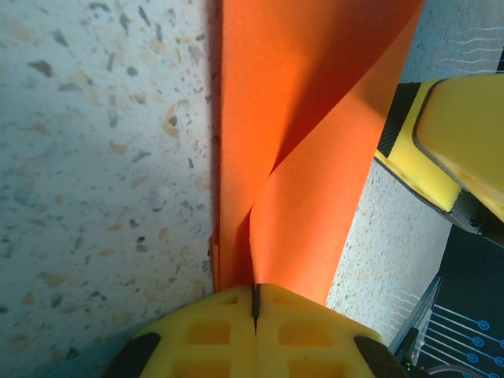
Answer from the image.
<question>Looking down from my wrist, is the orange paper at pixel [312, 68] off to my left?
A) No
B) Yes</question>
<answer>A</answer>
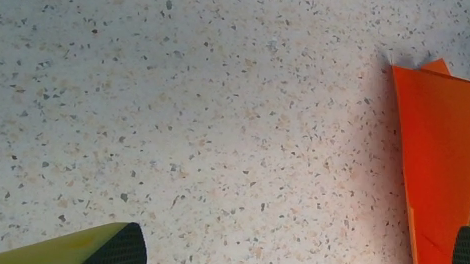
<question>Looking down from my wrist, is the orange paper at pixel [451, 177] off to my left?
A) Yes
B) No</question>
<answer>B</answer>
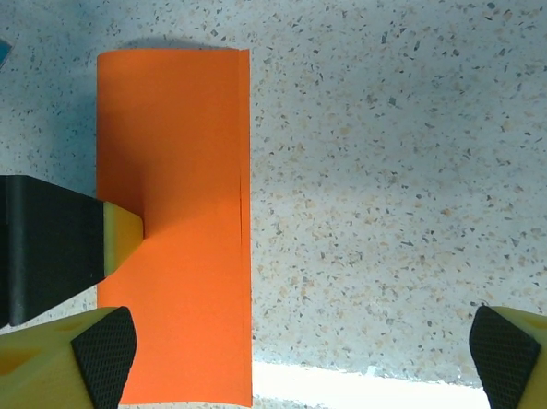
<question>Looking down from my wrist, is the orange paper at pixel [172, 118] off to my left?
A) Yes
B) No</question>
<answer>A</answer>
